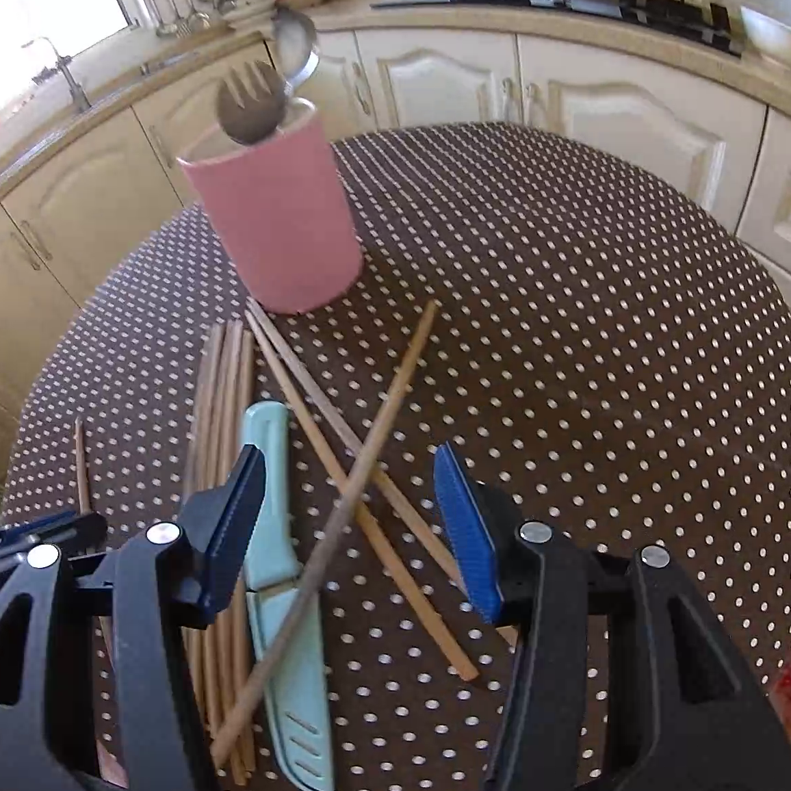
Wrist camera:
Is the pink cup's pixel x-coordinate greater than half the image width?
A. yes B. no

B

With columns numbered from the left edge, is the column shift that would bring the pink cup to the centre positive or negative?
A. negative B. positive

B

